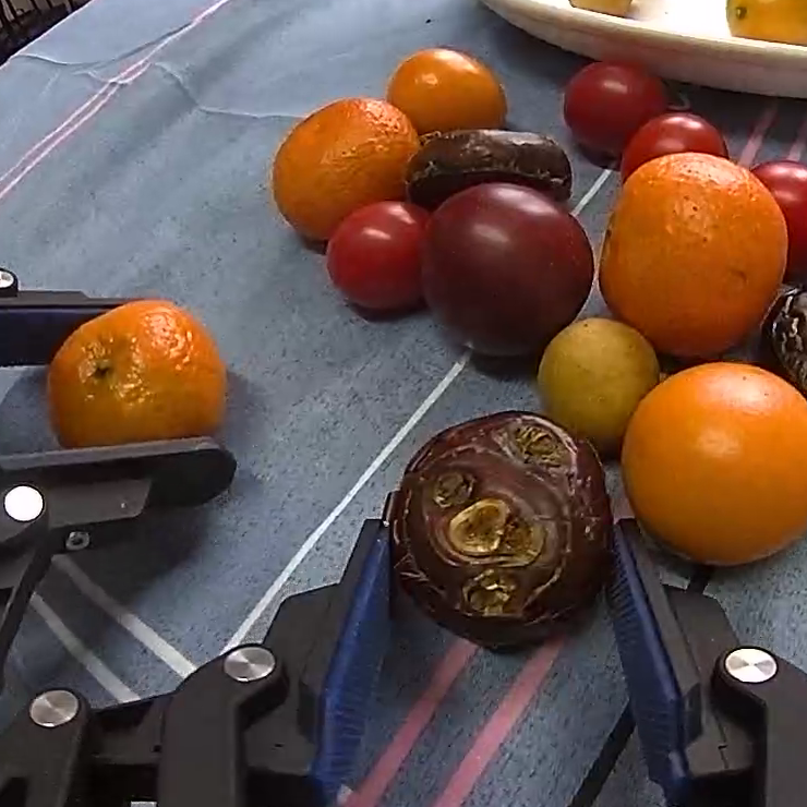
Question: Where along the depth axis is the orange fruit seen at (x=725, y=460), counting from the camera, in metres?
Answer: about 0.105 m

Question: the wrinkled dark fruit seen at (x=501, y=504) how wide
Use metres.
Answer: about 0.038 m

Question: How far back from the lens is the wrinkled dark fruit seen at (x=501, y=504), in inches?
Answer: about 4.4 in

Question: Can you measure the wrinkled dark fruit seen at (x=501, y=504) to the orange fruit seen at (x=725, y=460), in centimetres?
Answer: about 3.8 cm

